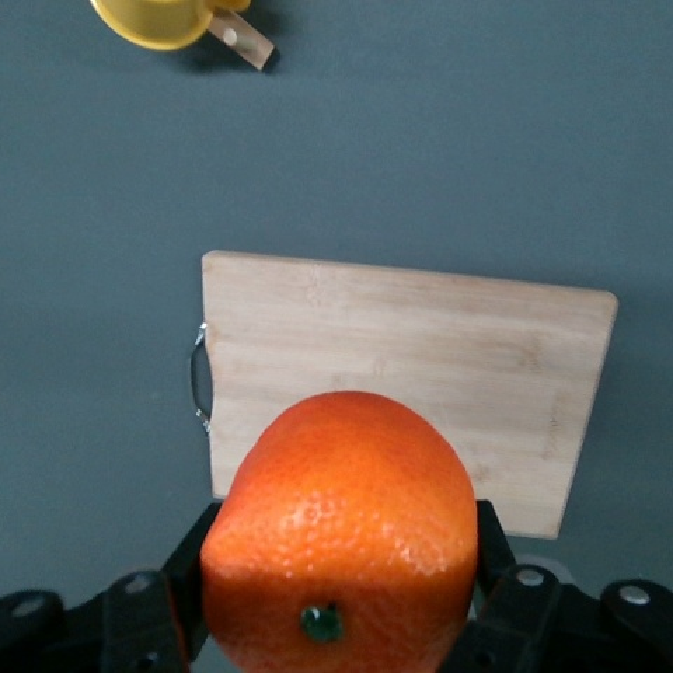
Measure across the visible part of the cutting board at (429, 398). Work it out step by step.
Physical span ~ 32.8 cm
Edges: (210, 373), (588, 416)
Span in pixels = sqrt((588 - 210)**2 + (416 - 373)**2) = 380 px
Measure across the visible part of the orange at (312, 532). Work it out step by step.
Physical span ~ 6.1 cm
Edges: (209, 532), (476, 532)
Span in pixels = 476 - 209 = 267 px
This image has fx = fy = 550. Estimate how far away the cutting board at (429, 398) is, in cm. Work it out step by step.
Distance = focal length * physical span / span in pixels = 550 * 32.8 / 380 = 47.5 cm
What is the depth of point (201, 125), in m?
0.411
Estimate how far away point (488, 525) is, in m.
0.138
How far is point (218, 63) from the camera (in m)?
0.394
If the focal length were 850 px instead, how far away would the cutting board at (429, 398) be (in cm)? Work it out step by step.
Distance = focal length * physical span / span in pixels = 850 * 32.8 / 380 = 73.4 cm
